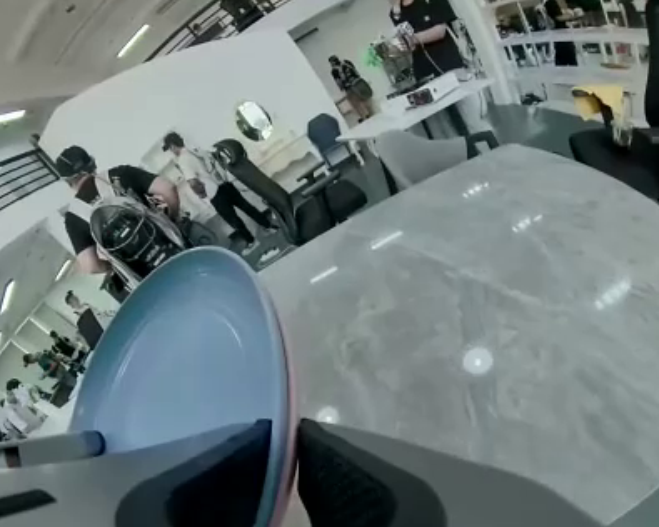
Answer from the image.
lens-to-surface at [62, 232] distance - 2.43m
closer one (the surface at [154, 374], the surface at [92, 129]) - the surface at [154, 374]
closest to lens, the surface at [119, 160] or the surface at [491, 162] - the surface at [491, 162]
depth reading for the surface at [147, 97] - 2.63m
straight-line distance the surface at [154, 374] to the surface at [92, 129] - 4.58m
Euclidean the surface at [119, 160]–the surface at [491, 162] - 4.32m
